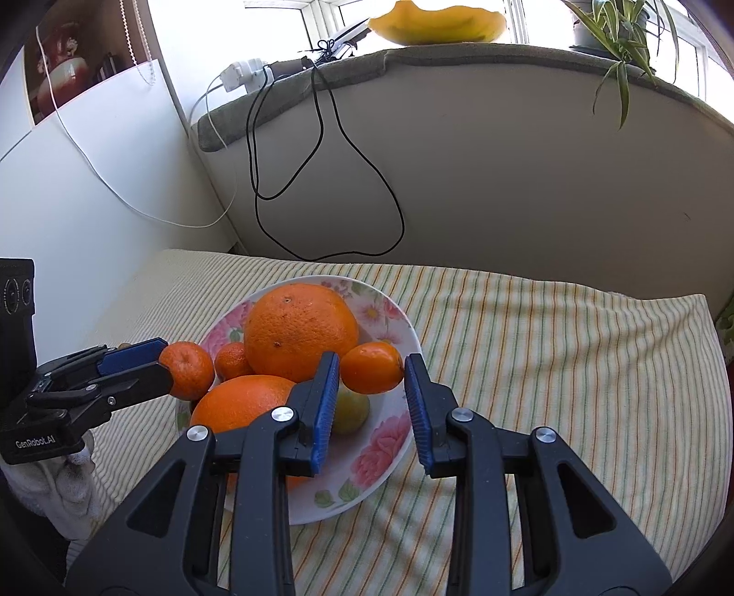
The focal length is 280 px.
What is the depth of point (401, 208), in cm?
42.1
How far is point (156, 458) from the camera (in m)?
0.156
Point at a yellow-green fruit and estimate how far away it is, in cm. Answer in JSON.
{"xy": [352, 410], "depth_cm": 14.0}
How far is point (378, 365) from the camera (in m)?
0.104
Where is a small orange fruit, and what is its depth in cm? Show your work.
Position in the image: (371, 366)
Edge pixels: (367, 342), (375, 394)
Size in the image = √((375 - 367)² + (394 - 342)²) = 53 px
True size ≈ 2.1 cm
Distance = focal length × true size / size in the image = 280 × 2.1 / 53 = 11.1 cm
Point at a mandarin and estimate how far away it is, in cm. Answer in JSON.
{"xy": [187, 371], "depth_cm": 14.1}
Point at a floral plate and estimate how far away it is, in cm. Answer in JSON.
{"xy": [381, 454], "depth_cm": 12.1}
